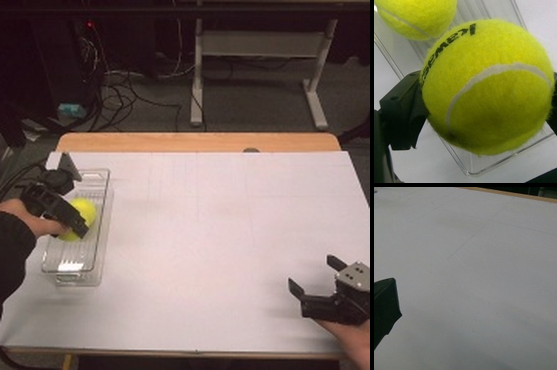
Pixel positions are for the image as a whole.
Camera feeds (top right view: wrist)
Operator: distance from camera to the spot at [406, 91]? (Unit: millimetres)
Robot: 82 mm
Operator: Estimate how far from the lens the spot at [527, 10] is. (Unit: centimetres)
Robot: 18.2 cm
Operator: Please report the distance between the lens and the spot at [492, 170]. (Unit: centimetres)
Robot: 23.7 cm
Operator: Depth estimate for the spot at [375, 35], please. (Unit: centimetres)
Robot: 18.5 cm
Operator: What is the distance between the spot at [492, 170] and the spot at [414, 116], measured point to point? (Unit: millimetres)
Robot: 198 mm
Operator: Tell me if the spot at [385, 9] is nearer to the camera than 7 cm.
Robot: No
